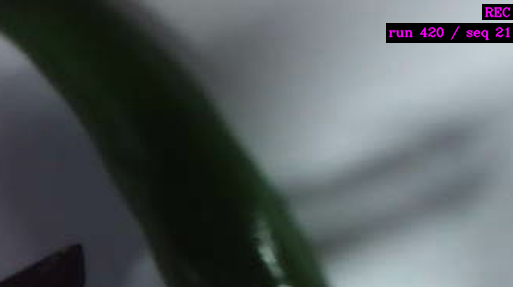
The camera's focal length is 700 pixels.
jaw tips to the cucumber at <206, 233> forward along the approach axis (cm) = 1.9
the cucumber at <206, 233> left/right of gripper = left
